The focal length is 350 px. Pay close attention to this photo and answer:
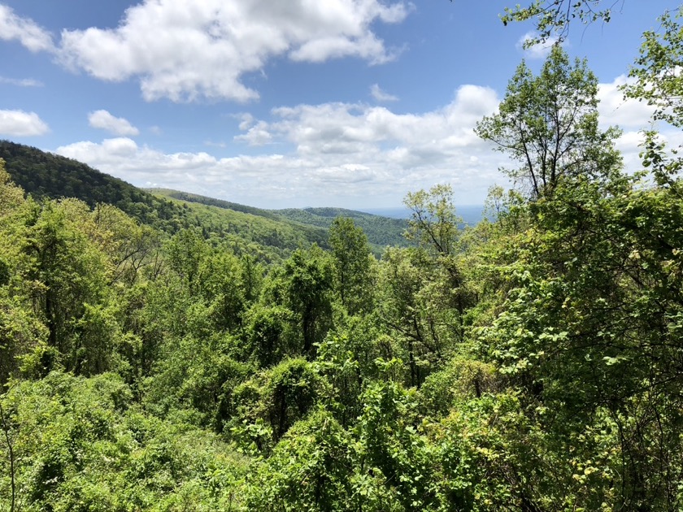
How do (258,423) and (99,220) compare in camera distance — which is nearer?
(258,423)

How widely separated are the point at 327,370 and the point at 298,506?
124 inches

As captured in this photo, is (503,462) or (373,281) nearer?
(503,462)

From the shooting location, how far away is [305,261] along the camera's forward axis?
81.0ft

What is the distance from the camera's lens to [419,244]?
98.2 feet

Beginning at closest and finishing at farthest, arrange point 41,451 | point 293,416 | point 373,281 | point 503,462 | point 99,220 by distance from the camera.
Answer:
point 503,462 < point 41,451 < point 293,416 < point 373,281 < point 99,220

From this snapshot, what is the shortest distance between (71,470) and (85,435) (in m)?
2.42

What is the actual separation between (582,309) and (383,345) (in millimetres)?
20115

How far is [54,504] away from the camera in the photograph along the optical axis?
10.1m

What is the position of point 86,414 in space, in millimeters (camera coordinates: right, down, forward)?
(-11285, 7001, 15336)

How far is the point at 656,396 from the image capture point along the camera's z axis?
5758mm

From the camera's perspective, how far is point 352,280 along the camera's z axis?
30594mm

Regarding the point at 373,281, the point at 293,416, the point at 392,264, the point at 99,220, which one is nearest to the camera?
the point at 293,416

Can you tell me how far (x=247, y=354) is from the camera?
24.2m

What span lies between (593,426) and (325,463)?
5346mm

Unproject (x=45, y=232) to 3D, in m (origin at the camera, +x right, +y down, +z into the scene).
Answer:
(-20.51, -1.66, 23.97)

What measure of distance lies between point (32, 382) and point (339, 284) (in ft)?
67.2

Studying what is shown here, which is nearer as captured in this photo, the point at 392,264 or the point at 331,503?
the point at 331,503

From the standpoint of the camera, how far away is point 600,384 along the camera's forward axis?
591cm

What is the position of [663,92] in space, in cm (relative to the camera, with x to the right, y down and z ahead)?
(711, -361, 764)

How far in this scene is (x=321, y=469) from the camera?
7.46 metres

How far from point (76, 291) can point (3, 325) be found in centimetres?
742

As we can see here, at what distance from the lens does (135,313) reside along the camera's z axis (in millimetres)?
35469
